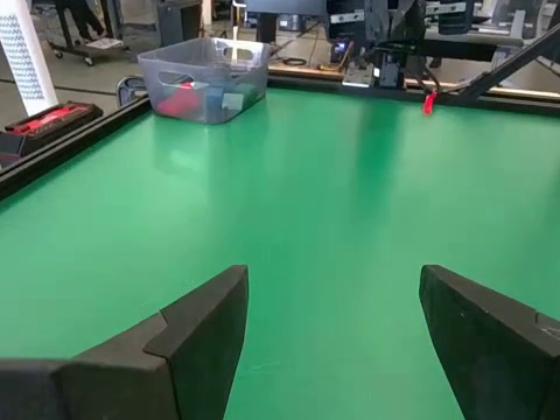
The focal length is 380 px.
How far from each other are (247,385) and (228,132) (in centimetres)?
37.9

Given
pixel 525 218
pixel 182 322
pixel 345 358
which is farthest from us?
pixel 525 218

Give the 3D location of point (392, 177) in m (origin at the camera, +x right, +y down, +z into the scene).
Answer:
(0.128, -0.036, 0.423)

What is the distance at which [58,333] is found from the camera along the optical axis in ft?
0.823

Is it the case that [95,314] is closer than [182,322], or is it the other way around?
[182,322]

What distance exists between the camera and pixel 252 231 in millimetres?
341

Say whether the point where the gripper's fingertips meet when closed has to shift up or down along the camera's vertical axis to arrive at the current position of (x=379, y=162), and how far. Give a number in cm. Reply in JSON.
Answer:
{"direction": "up", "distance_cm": 7.7}

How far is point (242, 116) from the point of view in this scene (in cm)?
58.4

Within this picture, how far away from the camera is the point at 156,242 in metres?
0.329

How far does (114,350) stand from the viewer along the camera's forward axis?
6.2 centimetres

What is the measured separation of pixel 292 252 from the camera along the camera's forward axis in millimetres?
317

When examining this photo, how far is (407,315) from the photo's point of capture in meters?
0.259

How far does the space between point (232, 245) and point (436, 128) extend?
0.379 meters

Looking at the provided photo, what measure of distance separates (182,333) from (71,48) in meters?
4.776

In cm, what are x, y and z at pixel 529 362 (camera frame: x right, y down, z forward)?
(4.1, 2.5, 6.0)

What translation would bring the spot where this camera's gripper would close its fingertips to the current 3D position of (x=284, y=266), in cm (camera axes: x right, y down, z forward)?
(-1.3, 2.5, 19.3)

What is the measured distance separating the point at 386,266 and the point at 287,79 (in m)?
0.506

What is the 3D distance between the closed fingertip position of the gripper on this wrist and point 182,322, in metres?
0.051

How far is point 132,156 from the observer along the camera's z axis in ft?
1.526

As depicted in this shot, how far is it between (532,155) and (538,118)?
0.168 meters

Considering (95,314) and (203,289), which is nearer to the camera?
(203,289)

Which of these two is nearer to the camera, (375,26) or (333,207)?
(333,207)

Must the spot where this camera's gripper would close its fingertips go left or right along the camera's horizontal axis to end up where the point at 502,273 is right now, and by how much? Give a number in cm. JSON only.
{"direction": "right", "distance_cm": 16.2}

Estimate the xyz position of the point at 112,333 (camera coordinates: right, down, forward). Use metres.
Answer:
(-0.109, 0.080, 0.251)

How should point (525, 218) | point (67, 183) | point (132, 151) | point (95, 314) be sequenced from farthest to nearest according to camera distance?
1. point (132, 151)
2. point (67, 183)
3. point (525, 218)
4. point (95, 314)

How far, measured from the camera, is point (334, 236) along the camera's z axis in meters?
0.335

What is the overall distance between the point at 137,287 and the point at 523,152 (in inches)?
19.19
